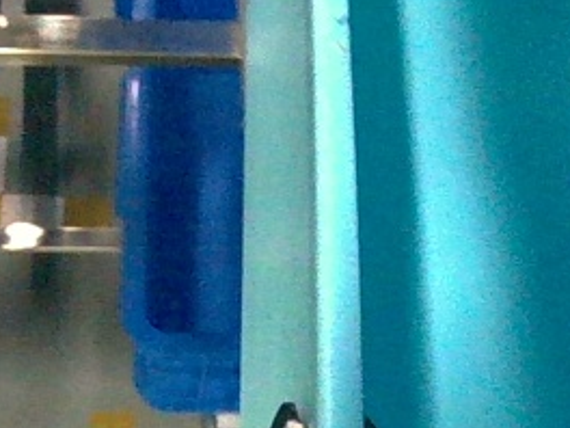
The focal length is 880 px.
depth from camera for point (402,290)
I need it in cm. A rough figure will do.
Looks like 18 cm.

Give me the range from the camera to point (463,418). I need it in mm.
Around 177 mm.

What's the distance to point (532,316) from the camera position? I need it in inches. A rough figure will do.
Around 7 in.

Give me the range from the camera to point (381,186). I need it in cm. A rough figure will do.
Depth: 19 cm.

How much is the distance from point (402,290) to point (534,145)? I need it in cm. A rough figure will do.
I get 5 cm.

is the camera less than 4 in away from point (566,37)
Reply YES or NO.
NO

